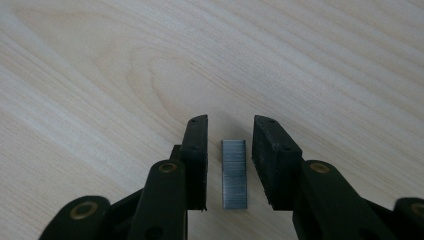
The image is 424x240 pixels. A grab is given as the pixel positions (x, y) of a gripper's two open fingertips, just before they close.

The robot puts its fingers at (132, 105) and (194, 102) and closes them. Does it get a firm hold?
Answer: No

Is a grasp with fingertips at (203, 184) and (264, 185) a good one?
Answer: Yes

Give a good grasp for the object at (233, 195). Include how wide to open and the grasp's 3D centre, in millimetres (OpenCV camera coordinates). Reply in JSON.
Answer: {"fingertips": [[202, 172], [265, 172]], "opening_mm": 35, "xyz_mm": [12, 28, 118]}

